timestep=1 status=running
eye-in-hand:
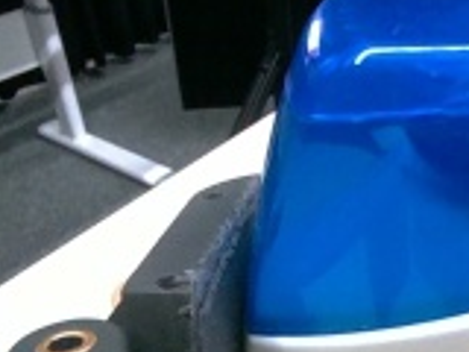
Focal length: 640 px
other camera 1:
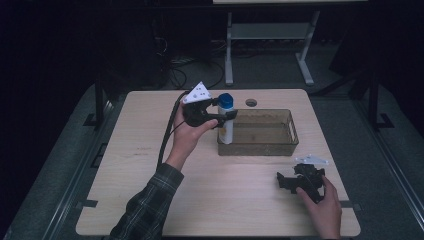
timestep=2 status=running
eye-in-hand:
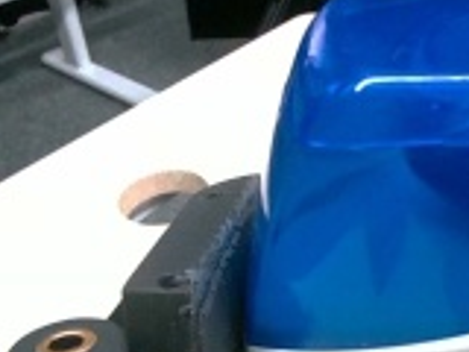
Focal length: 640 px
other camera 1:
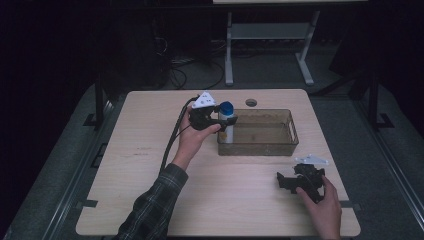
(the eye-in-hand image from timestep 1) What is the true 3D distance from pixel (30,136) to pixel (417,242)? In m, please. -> Roughly 2.0 m
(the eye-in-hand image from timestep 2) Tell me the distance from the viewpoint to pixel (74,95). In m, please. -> Roughly 1.7 m
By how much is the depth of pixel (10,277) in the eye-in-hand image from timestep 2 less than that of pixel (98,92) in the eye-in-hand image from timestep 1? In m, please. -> 1.8 m
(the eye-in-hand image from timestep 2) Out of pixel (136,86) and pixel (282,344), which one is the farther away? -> Pixel (136,86)
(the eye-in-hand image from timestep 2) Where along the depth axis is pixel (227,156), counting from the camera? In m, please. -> Roughly 0.4 m
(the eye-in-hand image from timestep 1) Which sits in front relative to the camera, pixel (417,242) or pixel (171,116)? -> Pixel (417,242)
